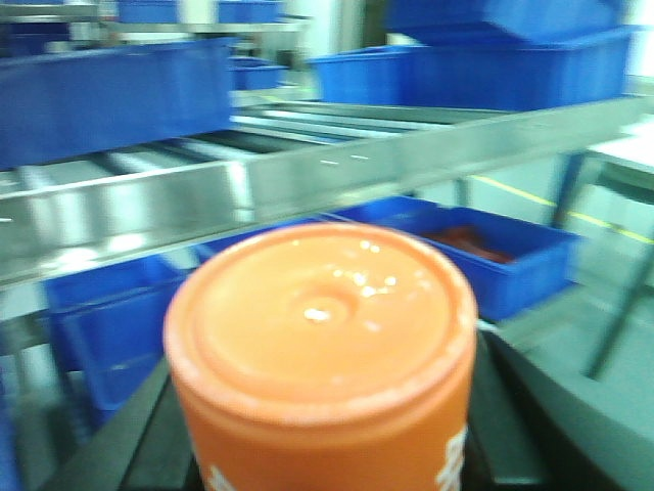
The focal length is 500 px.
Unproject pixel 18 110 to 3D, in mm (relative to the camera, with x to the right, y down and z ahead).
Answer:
(-500, -191, 829)

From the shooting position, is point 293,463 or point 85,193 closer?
point 293,463

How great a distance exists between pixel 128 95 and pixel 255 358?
0.920 m

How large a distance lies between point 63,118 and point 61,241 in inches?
13.68

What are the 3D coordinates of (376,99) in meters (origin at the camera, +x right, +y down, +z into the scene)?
(0.134, -0.346, 1.363)

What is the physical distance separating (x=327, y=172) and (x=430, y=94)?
0.628 metres

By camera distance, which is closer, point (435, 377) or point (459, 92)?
point (435, 377)

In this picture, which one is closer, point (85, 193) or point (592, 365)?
point (85, 193)

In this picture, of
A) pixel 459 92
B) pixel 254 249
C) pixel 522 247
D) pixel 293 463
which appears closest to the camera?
pixel 293 463

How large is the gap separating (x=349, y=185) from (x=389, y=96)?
61.1 centimetres

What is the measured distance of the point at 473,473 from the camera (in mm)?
80

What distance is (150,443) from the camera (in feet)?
0.272

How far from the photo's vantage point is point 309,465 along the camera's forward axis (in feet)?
0.225

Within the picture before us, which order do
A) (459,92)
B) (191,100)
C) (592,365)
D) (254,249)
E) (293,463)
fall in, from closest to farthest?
(293,463) < (254,249) < (191,100) < (459,92) < (592,365)

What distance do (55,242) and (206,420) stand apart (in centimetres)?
60.9

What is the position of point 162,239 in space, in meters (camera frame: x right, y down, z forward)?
(-0.224, 0.016, 0.693)

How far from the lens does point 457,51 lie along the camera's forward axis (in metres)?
1.256

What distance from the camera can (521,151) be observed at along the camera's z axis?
1.114 meters

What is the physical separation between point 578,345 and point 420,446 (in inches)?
119.99

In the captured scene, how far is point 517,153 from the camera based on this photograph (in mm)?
1110

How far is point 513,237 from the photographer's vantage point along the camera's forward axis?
197.1cm

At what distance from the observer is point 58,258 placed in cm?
61.2

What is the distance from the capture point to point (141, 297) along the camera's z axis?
1.636 metres
